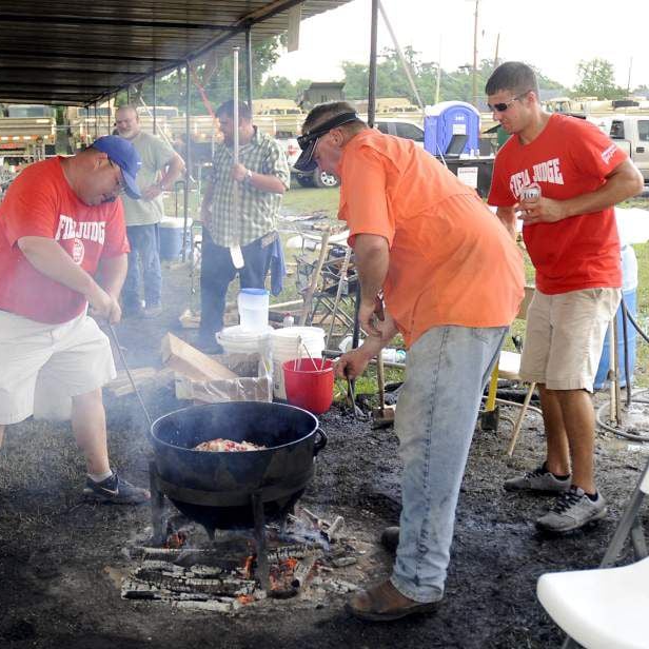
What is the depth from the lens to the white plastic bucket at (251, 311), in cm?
635.2
